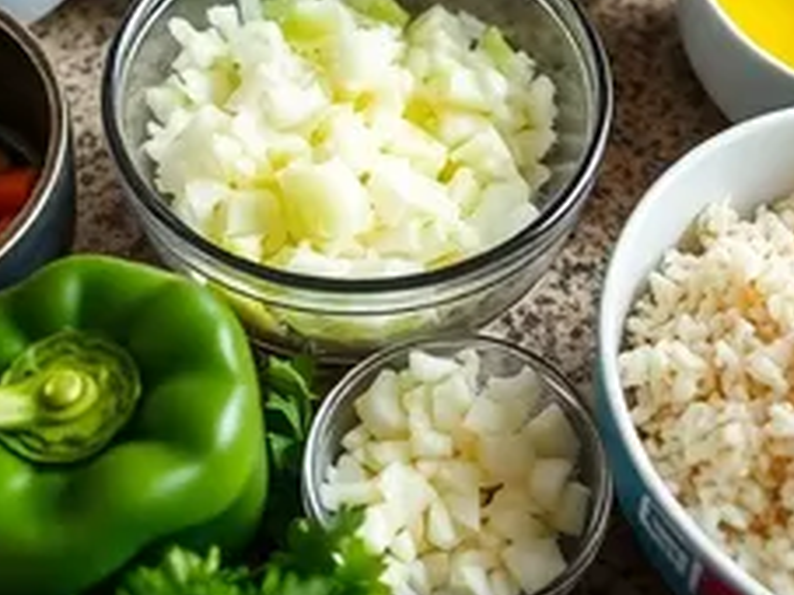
The minced onion at (x=351, y=131) from the glass bowl of chopped onion at (x=358, y=124), distance?
-> 0.6 centimetres
What's the depth of the glass bowl of chopped onion at (x=358, y=124) in this frame?
(A) 79.8 centimetres
(B) 16.3 centimetres
(C) 47.0 centimetres
(D) 27.7 centimetres
-> (A)
